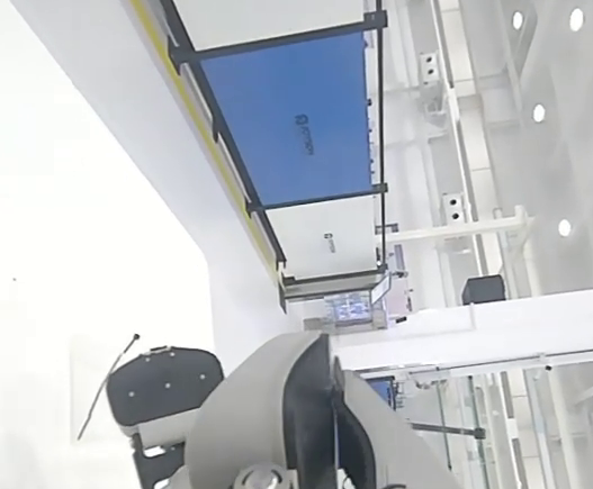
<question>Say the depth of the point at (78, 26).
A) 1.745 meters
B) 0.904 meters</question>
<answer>A)</answer>
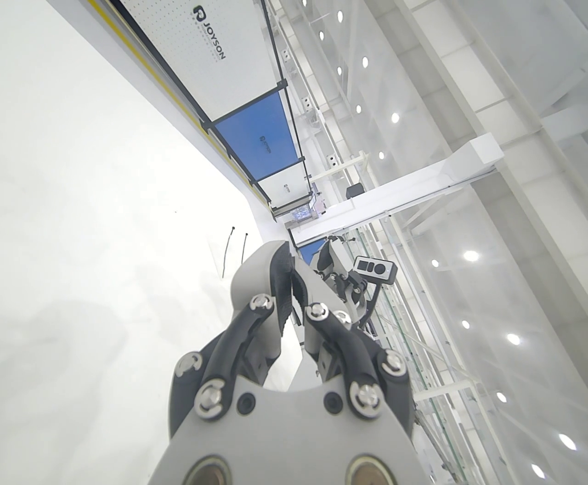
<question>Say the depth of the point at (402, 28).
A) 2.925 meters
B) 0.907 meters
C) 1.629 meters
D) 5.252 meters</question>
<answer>A)</answer>
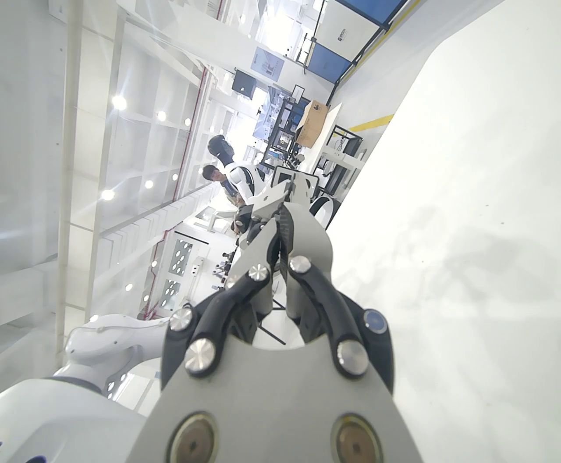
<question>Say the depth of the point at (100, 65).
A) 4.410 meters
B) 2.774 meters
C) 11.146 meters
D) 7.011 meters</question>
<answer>B)</answer>
